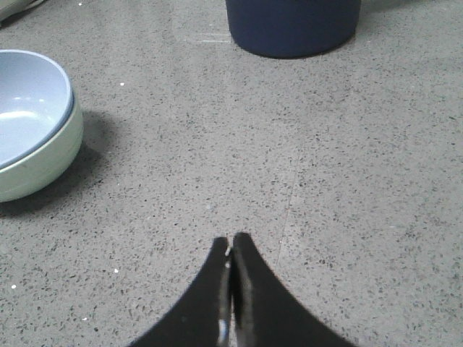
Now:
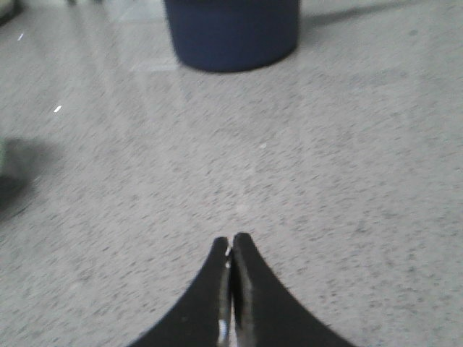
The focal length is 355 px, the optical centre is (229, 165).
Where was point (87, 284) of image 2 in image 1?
hidden
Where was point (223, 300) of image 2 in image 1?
on the gripper
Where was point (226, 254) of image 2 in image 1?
on the gripper
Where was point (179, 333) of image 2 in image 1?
on the gripper
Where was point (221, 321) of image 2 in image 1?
on the gripper
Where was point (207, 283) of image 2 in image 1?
on the gripper
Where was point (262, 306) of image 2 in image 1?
on the gripper
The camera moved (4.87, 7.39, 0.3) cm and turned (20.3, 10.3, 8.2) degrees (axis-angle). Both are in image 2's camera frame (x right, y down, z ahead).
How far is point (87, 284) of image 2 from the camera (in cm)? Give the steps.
Same point in image 1: hidden, so can't triangulate
Depth ~ 21.1 cm
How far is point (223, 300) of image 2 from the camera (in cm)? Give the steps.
Same point in image 1: it moves with the camera, so can't triangulate
Depth ~ 7.8 cm
